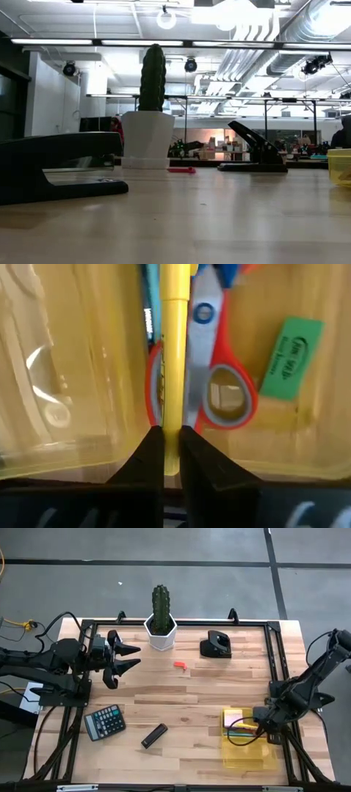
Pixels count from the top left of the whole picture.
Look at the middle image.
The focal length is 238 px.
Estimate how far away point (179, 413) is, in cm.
9.7
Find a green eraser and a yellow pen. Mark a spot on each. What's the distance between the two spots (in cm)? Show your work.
Green eraser: pixel (290, 358), depth ≈ 13.1 cm
Yellow pen: pixel (174, 331), depth ≈ 8.8 cm
Offset in the image plane ≈ 6.9 cm
Depth offset = 13.1 − 8.8 = 4.3 cm
Distance = √(offset in the image plane² + depth offset²) = √(6.9² + 4.3²) = 8.1 cm
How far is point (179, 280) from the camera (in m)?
0.083
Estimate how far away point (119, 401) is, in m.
0.182
